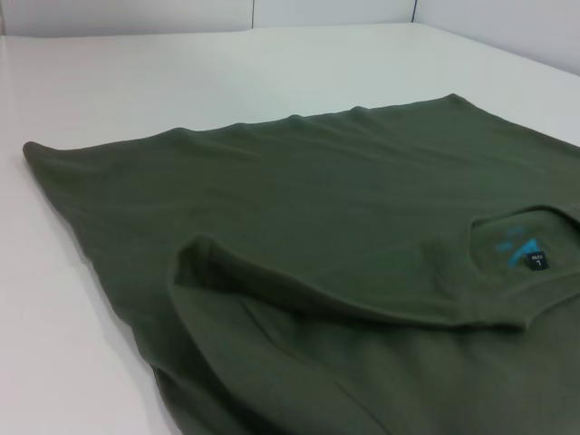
**which of the shirt @ (317,200) and the spot at pixel (15,264) does the camera see from farther away**
The shirt @ (317,200) is further.

**Camera distance of the spot at pixel (296,124)?**
That's 58.6 centimetres.

**I'm wondering how far the spot at pixel (192,203) is from the shirt @ (317,200).**
Estimated: 10.0 centimetres.

**I want to know how far the spot at pixel (357,403) is from the camera.**
The spot at pixel (357,403) sits about 26.8 centimetres away.

**Please compute the straight-line distance between the spot at pixel (357,403) and the spot at pixel (296,124).**
37.2 centimetres or so.

**hey which is further back, the spot at pixel (492,218) or the spot at pixel (405,313)**
It's the spot at pixel (492,218).

**Compared to the spot at pixel (371,359), how much farther from the lens is the spot at pixel (192,203)?**
by 12.6 centimetres

